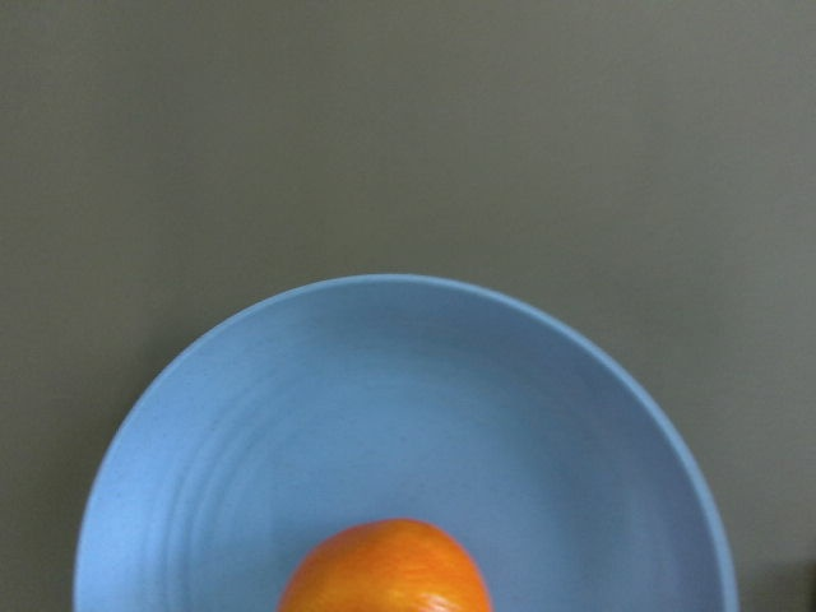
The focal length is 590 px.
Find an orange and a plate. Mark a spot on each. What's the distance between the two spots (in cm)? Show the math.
Orange: pixel (395, 564), depth ≈ 18.5 cm
Plate: pixel (352, 400), depth ≈ 22.5 cm
Offset across the image ≈ 4.8 cm
Depth offset = 22.5 - 18.5 = 4.0 cm
Total distance = √(offset across the image² + depth offset²) = √(4.8² + 4.0²) = 6.2 cm
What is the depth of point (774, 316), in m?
0.21
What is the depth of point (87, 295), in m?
0.25
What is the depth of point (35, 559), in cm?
24.5
